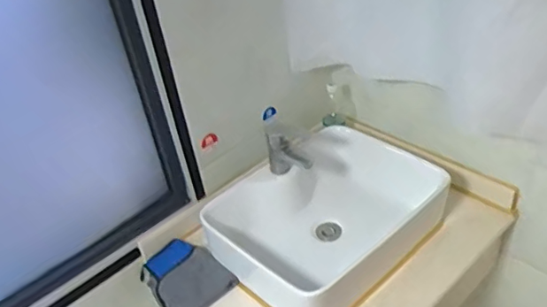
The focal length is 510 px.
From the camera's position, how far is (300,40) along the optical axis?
1.433 meters

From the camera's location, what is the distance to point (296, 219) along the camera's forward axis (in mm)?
1308

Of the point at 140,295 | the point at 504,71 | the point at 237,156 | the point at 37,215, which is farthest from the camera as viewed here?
the point at 37,215

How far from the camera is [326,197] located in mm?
1350

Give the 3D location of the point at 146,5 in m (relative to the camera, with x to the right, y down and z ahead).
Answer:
(-0.300, -0.349, 1.223)

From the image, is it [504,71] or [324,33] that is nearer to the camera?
[504,71]

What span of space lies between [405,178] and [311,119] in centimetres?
35.7

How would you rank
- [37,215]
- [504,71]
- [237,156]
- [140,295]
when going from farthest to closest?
[37,215] > [237,156] > [140,295] > [504,71]

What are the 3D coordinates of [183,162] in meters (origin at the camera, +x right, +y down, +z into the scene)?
(-0.240, 0.024, 1.383)

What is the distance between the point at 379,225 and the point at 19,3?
1.050 metres

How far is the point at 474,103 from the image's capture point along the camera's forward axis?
1135 millimetres

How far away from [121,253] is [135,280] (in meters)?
0.078

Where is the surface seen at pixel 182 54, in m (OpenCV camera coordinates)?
(-0.236, -0.258, 1.346)

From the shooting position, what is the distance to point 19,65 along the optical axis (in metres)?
1.439

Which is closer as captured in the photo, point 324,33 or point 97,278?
point 97,278

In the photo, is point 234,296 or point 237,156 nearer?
point 234,296

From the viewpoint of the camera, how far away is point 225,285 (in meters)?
1.191

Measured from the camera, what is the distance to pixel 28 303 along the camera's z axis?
1.181 metres

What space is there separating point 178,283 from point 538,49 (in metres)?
0.931

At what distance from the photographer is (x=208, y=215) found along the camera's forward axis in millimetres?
1229

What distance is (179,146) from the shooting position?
137.2cm

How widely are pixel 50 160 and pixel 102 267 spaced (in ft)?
1.889

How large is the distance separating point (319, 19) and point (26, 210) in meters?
1.188
